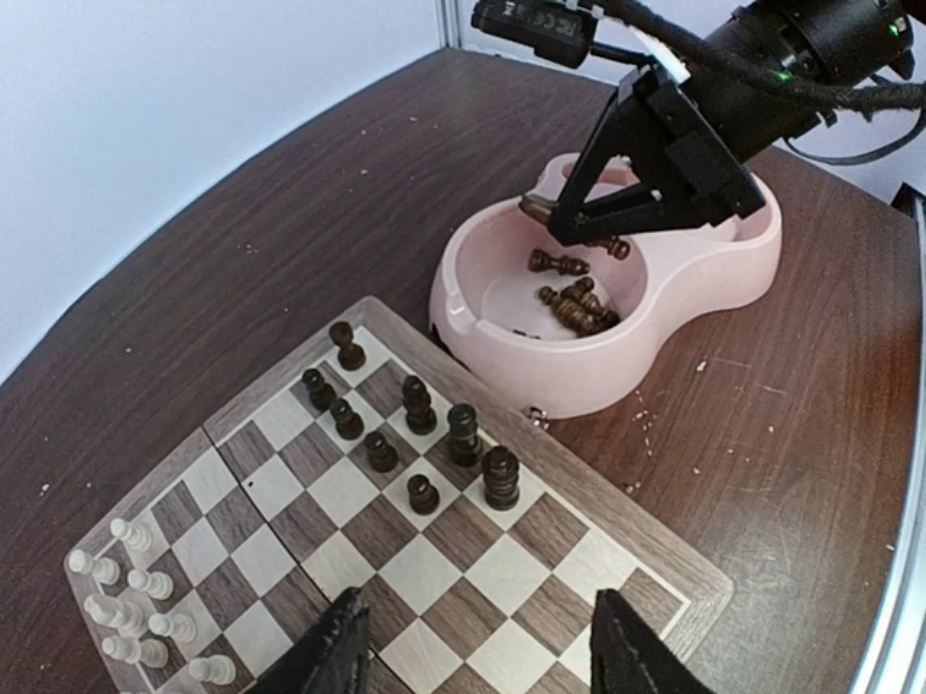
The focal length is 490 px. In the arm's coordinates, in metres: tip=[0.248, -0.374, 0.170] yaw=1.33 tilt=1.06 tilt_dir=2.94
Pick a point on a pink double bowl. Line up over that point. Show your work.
Pink double bowl: at (680, 275)
Going straight down, the gripper lands at: (499, 645)
Error right in the picture ≈ 0.121 m
Error up in the picture ≈ 0.205 m
Picture right, in the arm's axes = (cos(yaw), sin(yaw)) = (cos(1.33), sin(1.33)) = (0.238, 0.971)
Picture up, in the arm's axes = (-sin(yaw), cos(yaw)) = (-0.971, 0.238)
Move = error right × picture right + error up × picture up = 0.121 × (0.238, 0.971) + 0.205 × (-0.971, 0.238) = (-0.170, 0.166) m
New position = tip + move = (0.248, -0.374) + (-0.170, 0.166) = (0.078, -0.208) m
Distance to move = √((-0.170)² + 0.166²) = 0.238 m
Already lined up (within 0.02 m)? 0.238 ≥ 0.02, so no
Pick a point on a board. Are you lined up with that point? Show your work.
Board: at (268, 512)
Going straight down, the gripper lands at: (499, 645)
Error right in the picture ≈ -0.124 m
Error up in the picture ≈ 0.062 m
Picture right, in the arm's axes = (cos(yaw), sin(yaw)) = (cos(1.33), sin(1.33)) = (0.238, 0.971)
Picture up, in the arm's axes = (-sin(yaw), cos(yaw)) = (-0.971, 0.238)
Move = error right × picture right + error up × picture up = -0.124 × (0.238, 0.971) + 0.062 × (-0.971, 0.238) = (-0.090, -0.106) m
New position = tip + move = (0.248, -0.374) + (-0.090, -0.106) = (0.158, -0.480) m
Distance to move = √((-0.090)² + (-0.106)²) = 0.139 m
Lined up (within 0.02 m)? 0.139 ≥ 0.02, so no
